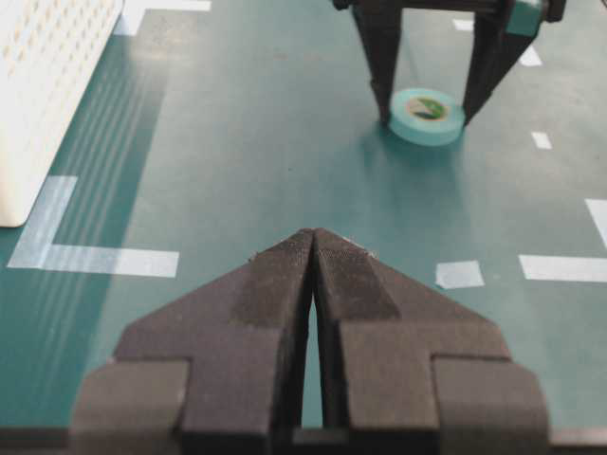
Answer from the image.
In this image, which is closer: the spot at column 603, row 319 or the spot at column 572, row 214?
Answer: The spot at column 603, row 319
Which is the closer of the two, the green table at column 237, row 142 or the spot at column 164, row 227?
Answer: The spot at column 164, row 227
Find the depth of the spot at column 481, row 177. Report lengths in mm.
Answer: 382 millimetres
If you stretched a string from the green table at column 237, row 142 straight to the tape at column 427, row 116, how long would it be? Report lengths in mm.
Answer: 127 millimetres
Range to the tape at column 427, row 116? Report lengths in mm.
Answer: 401 millimetres
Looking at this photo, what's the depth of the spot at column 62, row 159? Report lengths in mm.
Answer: 362 millimetres
